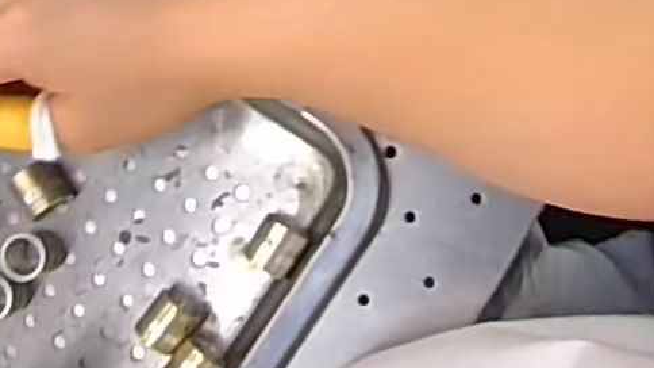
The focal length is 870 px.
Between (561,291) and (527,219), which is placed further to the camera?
(561,291)

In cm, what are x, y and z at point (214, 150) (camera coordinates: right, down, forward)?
(-4.8, -1.4, 37.0)

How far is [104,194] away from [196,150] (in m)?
0.045

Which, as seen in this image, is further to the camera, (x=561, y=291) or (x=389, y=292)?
(x=561, y=291)

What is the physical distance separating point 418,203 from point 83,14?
159 millimetres

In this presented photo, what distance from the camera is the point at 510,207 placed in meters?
0.364

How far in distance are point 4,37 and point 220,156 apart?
0.384 feet

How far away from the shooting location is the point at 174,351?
0.356 metres

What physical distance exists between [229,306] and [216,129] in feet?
0.246

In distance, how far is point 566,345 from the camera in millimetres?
292

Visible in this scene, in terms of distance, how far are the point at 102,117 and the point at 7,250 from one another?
103mm

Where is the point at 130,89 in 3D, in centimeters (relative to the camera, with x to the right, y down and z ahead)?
(-6.8, -3.2, 29.7)

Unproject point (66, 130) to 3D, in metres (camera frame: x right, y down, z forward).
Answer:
(-0.090, -0.018, 0.296)

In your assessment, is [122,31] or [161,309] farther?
[161,309]

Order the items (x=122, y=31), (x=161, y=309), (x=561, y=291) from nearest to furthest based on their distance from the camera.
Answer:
(x=122, y=31), (x=161, y=309), (x=561, y=291)

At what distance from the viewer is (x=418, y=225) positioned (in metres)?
0.367

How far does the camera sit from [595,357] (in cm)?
28.1

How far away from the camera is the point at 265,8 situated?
311 millimetres

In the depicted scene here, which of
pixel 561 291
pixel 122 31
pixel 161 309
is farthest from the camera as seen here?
pixel 561 291

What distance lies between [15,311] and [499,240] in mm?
210

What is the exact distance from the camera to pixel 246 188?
370 mm

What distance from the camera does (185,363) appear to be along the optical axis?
13.96 inches

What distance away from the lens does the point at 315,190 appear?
36.3 centimetres
